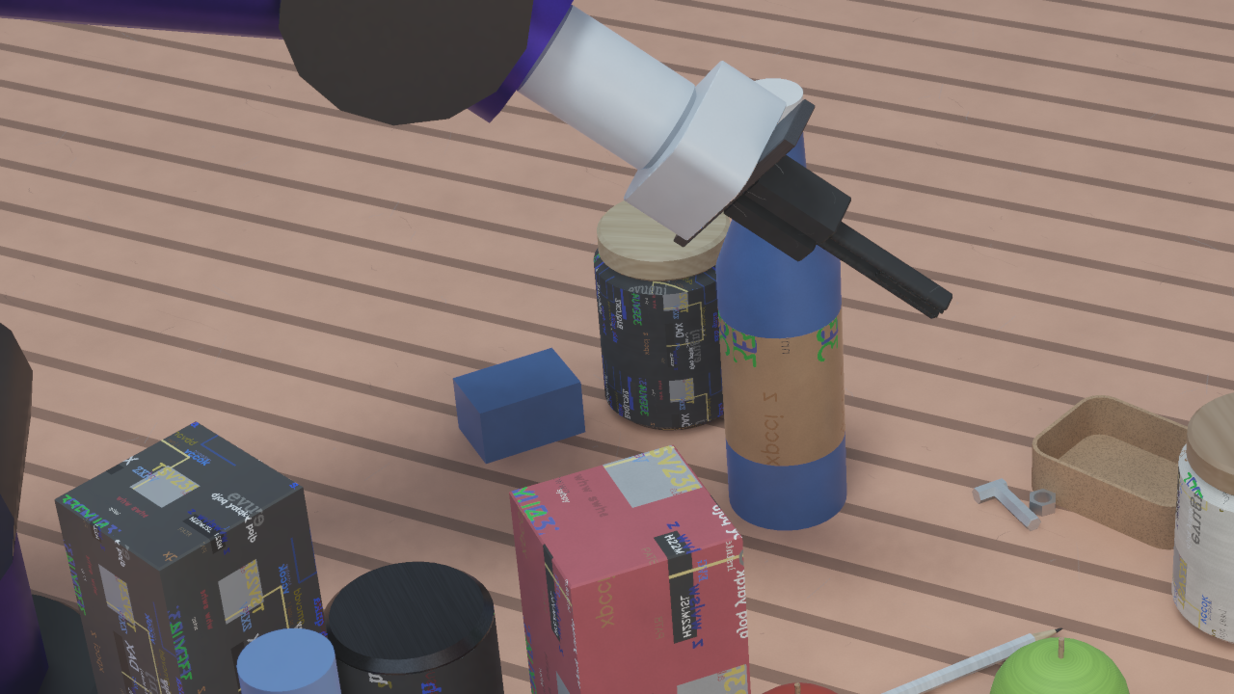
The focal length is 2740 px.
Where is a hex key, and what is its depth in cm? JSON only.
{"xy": [1007, 501], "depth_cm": 136.8}
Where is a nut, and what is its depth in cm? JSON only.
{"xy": [1042, 502], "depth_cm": 137.6}
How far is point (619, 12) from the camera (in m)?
1.868
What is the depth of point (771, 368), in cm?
131.8
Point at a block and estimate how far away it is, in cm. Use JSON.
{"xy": [519, 405], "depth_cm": 142.7}
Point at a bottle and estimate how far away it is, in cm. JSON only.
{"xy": [782, 373], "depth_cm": 131.9}
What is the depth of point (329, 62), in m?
1.128
